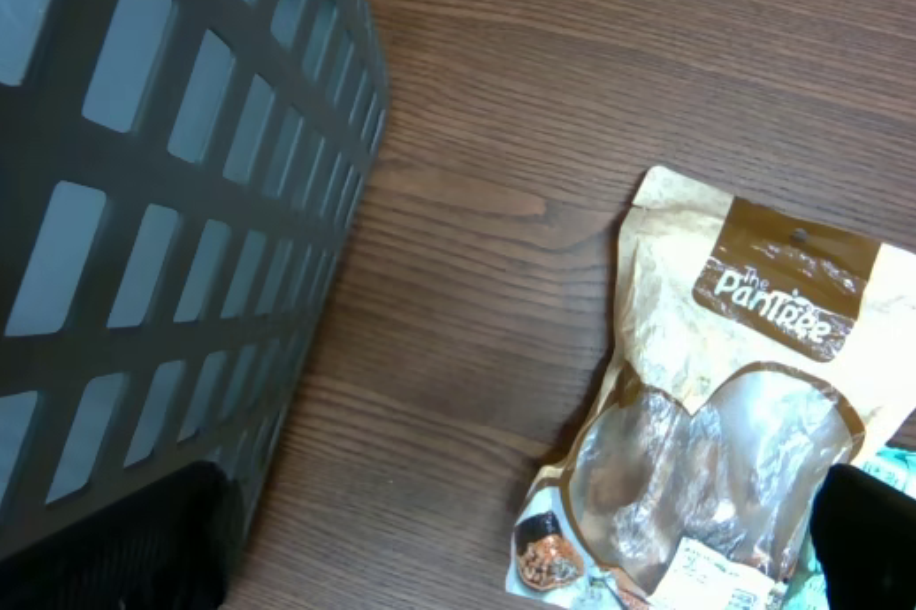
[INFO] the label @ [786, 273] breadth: 6.9 centimetres
